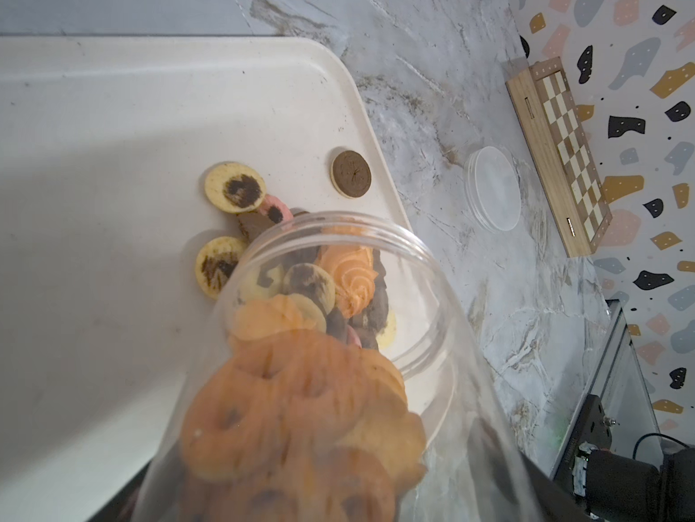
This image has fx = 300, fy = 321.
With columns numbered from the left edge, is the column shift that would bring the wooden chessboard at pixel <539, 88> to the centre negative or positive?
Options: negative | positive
negative
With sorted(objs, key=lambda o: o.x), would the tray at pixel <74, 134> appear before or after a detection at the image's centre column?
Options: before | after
before
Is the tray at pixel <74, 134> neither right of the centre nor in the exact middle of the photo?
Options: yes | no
yes
